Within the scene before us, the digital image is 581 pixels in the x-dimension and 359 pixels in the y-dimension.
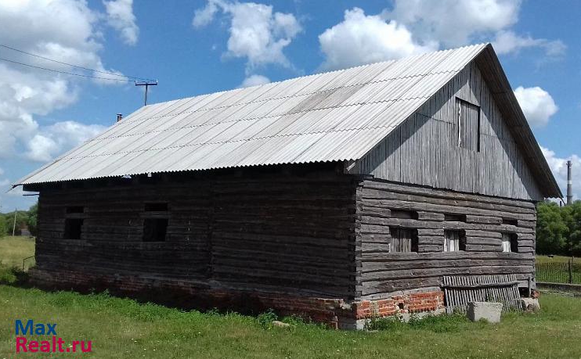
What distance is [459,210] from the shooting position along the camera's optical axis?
48.9 ft

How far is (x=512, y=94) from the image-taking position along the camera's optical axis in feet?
51.9

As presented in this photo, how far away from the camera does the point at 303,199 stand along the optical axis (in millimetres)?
12692

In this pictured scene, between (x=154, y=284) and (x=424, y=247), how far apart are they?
710 cm

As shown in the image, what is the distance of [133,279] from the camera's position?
16243 millimetres

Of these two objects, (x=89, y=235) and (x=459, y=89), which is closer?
(x=459, y=89)

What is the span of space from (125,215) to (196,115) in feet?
15.5

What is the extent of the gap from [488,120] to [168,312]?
980 cm

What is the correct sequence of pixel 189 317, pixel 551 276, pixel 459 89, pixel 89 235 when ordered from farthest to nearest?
pixel 551 276, pixel 89 235, pixel 459 89, pixel 189 317

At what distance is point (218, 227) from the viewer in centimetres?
1438

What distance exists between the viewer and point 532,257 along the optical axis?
17792mm

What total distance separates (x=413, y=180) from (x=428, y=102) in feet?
6.37

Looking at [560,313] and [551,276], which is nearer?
[560,313]

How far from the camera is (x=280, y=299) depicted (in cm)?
1278

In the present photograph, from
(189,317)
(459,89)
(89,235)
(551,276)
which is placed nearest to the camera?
(189,317)

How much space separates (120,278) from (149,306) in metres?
3.35

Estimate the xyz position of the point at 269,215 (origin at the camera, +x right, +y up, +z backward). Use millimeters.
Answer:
(-467, -812, -13301)

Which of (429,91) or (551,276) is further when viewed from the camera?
(551,276)

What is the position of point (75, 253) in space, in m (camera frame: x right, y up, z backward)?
(-6.67, -2.31, -18.38)

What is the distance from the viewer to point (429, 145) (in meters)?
13.9

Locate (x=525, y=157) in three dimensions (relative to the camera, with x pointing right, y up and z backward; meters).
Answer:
(7.09, 0.66, -17.69)

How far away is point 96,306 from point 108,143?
8.32 m

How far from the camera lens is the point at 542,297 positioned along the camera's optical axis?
19.1 meters
